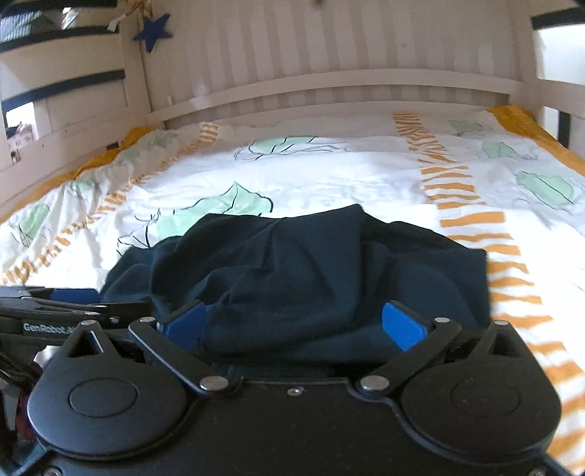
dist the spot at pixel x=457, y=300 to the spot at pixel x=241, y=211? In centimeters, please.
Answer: Approx. 37.8 centimeters
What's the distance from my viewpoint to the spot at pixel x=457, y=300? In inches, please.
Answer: Approx. 7.0 inches
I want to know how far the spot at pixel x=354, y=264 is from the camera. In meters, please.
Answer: Approx. 0.224 meters
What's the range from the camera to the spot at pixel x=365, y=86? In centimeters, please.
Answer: Approx. 95.3 centimeters
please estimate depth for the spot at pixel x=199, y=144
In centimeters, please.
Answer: Approx. 105.5 centimeters
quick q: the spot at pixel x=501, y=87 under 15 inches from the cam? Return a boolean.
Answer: False
